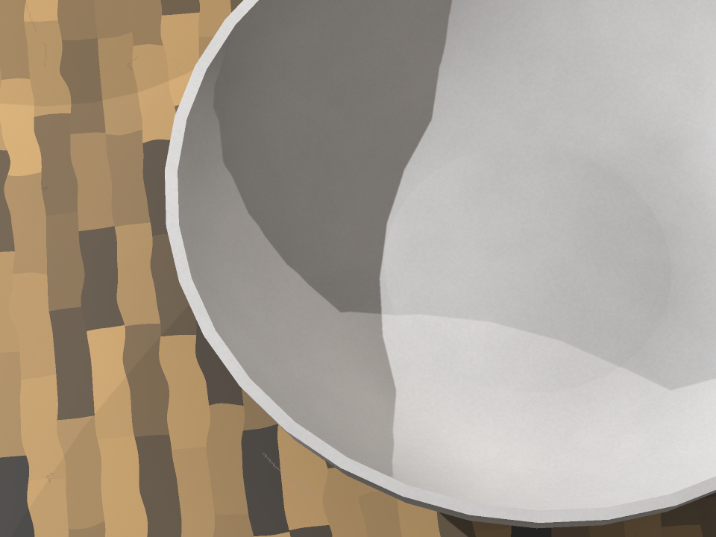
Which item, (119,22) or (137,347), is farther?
(119,22)

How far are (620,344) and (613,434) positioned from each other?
0.03 metres

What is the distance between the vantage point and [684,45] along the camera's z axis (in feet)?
2.32

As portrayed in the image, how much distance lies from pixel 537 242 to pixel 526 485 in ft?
0.24

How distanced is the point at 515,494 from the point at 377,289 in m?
0.07

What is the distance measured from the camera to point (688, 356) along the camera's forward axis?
26.64 inches

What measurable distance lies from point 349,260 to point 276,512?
0.07 m

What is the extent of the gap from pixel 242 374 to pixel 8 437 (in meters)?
0.07

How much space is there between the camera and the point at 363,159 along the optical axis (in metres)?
0.70

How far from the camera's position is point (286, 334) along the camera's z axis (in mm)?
667

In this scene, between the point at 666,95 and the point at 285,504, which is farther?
the point at 666,95

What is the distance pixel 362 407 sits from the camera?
0.66m

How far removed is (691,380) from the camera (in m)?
0.67

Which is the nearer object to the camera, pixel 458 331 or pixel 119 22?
pixel 458 331

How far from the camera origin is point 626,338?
679 millimetres

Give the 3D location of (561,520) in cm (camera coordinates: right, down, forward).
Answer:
(4.5, 5.5, 61.2)

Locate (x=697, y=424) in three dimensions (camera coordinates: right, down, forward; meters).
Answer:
(0.080, 0.037, 0.660)

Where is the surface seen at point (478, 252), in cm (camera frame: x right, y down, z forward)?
(3.0, -0.4, 69.1)

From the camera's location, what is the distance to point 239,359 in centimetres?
64.2

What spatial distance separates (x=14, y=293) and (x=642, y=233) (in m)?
0.16

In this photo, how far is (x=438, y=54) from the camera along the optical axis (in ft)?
2.33
